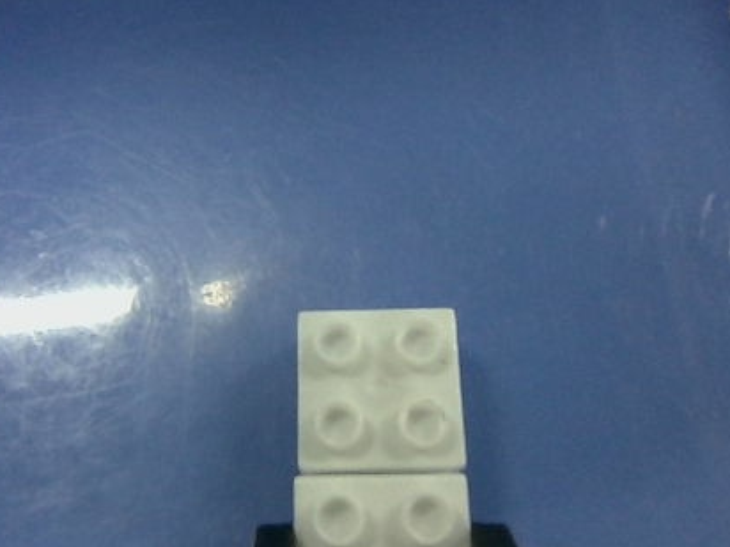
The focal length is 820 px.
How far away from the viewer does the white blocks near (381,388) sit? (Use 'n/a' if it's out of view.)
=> 16.0 cm
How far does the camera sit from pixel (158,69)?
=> 21.3 cm
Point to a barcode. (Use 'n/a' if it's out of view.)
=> n/a
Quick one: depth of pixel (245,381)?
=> 18.1 cm
